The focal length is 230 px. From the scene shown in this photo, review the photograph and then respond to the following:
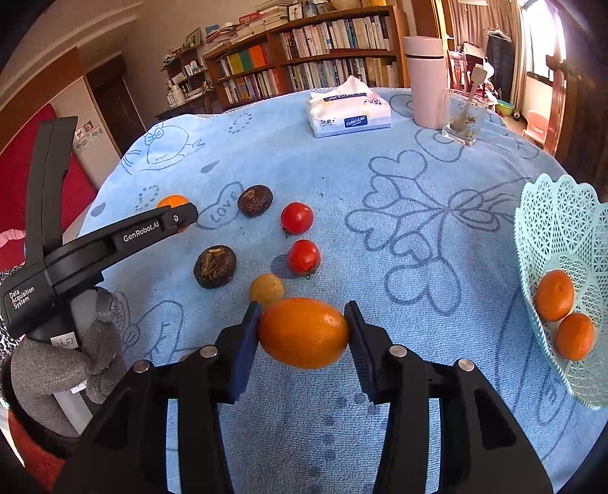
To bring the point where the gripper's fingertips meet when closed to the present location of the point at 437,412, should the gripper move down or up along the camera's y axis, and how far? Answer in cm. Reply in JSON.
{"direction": "down", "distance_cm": 6.3}

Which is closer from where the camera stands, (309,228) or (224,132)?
(309,228)

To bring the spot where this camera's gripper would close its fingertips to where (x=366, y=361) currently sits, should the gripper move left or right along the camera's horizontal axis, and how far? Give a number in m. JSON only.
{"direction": "right", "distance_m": 0.022}

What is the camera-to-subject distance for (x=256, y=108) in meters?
0.447

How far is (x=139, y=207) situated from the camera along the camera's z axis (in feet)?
1.043

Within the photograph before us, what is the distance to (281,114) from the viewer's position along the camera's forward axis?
1.344 feet

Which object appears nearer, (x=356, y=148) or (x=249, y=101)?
(x=356, y=148)

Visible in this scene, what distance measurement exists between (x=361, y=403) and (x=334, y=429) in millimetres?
23

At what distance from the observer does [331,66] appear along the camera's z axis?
1.052 meters

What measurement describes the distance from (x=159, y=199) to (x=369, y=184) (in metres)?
0.313

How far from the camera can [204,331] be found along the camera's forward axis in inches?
6.65

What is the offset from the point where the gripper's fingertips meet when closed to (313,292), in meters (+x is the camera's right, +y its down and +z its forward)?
(0.008, -0.004, 0.045)

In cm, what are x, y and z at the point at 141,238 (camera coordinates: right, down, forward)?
(-8.5, -0.6, 10.4)

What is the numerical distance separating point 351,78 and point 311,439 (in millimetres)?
476

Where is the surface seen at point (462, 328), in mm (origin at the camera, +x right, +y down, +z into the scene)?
(111, 54, 126)

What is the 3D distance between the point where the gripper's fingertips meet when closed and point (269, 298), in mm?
39

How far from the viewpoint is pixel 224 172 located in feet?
1.042

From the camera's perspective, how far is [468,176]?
214mm

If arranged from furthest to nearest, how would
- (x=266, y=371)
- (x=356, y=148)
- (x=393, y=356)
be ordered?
(x=356, y=148) → (x=266, y=371) → (x=393, y=356)

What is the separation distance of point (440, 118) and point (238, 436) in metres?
0.450

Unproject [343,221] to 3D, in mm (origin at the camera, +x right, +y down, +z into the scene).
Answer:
(39, -25, 212)

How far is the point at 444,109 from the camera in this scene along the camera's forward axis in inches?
10.27

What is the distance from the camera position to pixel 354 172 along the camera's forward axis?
0.833 ft

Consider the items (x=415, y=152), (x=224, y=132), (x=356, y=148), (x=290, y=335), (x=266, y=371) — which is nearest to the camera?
(x=290, y=335)

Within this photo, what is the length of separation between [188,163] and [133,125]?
4.997 m

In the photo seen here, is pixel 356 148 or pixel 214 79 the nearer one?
pixel 356 148

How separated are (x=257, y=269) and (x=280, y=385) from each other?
0.099 meters
